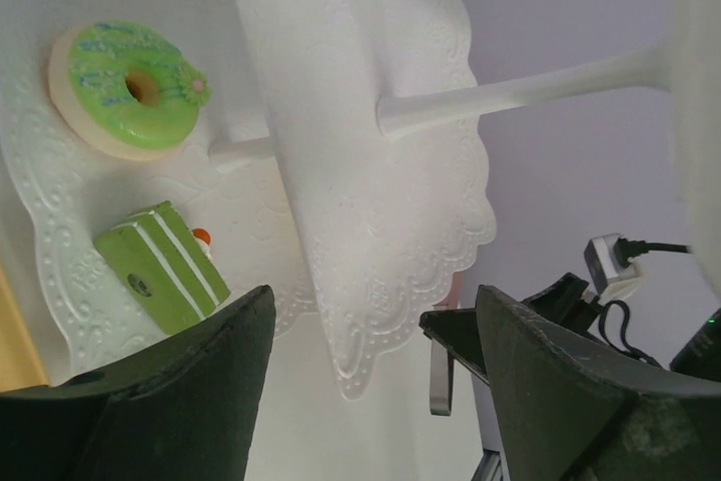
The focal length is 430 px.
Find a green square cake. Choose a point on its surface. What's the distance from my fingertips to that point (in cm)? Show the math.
Where the fingertips would meet: pixel (374, 293), depth ≈ 14.9 cm
Green square cake: pixel (148, 248), depth ≈ 20.7 cm
Forward = object depth - fingertip depth = 20.7 - 14.9 = 5.8 cm
Right of the fingertips ≈ -11.0 cm
Down from the fingertips ≈ -1.5 cm
Distance = √(forward² + right² + down²) = √(5.8² + (-11.0)² + (-1.5)²) = 12.5 cm
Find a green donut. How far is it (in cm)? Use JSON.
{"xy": [139, 89], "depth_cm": 21.2}
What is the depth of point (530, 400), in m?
0.10
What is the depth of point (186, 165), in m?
0.26
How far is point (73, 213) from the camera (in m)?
0.20
